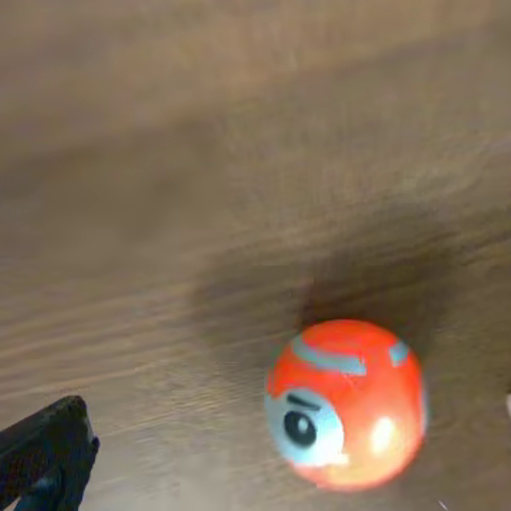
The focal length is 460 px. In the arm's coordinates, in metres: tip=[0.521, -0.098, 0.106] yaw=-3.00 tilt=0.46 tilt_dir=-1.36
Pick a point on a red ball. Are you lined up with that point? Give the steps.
Red ball: pixel (347, 392)
Where the gripper would land: (322, 352)
Gap right in the image ≈ 0.008 m
Gap up in the image ≈ -0.012 m
Image right, in the arm's axes = (cos(yaw), sin(yaw)) = (cos(-3.00), sin(-3.00)) = (-0.990, -0.141)
Image up, in the arm's axes = (-sin(yaw), cos(yaw)) = (0.141, -0.990)
Move = gap right * image right + gap up * image up = 0.008 * (-0.990, -0.141) + (-0.012) * (0.141, -0.990) = (-0.010, 0.011) m
Goal = tip + move = (0.521, -0.098) + (-0.010, 0.011) = (0.511, -0.087) m
Length of the move = sqrt((-0.010)^2 + 0.011^2) = 0.015 m
Lined up (within 0.02 m)? 0.015 < 0.02, so yes
